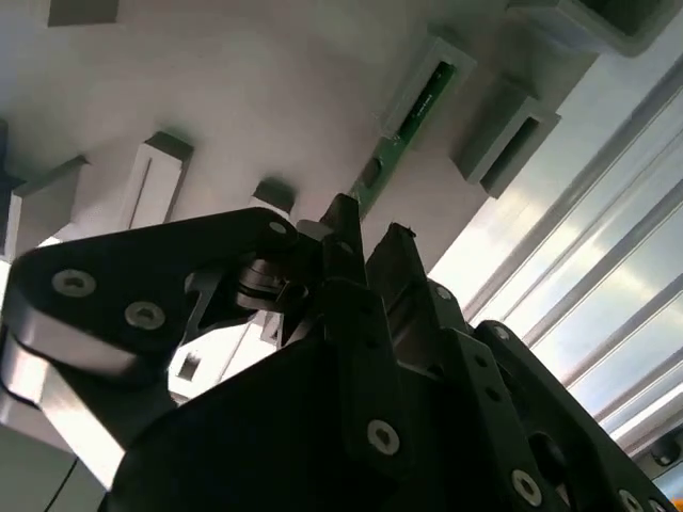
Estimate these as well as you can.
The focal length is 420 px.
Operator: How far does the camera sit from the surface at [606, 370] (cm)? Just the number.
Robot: 24.1
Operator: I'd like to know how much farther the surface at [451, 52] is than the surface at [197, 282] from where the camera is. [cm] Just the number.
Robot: 4.2
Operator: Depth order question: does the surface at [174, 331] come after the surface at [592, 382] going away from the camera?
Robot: no
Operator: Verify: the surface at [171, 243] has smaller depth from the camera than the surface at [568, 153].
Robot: yes
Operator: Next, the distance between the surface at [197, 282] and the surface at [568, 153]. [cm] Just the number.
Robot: 16.1
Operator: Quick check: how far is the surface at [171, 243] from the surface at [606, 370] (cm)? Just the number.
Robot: 25.2
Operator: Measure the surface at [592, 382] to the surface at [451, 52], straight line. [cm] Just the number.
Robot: 21.3
